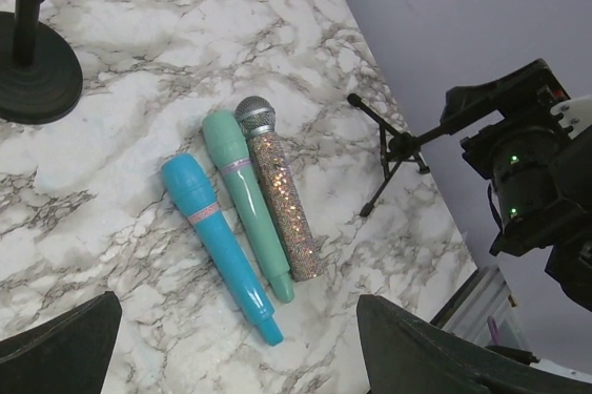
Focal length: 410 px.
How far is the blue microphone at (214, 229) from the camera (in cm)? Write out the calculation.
Actual size ≈ 23.2 cm
Edge pixels: (171, 159), (282, 337)
Apparent size = √((282 − 171)² + (337 − 159)²) = 210 px
Distance = focal length × actual size / apparent size = 410 × 23.2 / 210 = 45.3 cm
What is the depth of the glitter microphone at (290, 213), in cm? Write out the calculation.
Actual size ≈ 23.0 cm
Edge pixels: (248, 97), (313, 277)
Apparent size = √((313 − 248)² + (277 − 97)²) = 191 px
Distance = focal length × actual size / apparent size = 410 × 23.0 / 191 = 49.4 cm
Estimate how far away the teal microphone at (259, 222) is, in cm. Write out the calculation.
Actual size ≈ 23.2 cm
Edge pixels: (213, 114), (292, 298)
Apparent size = √((292 − 213)² + (298 − 114)²) = 200 px
Distance = focal length × actual size / apparent size = 410 × 23.2 / 200 = 47.6 cm
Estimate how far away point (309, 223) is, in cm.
55.8
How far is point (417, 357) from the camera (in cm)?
9.5
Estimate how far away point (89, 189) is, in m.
0.411
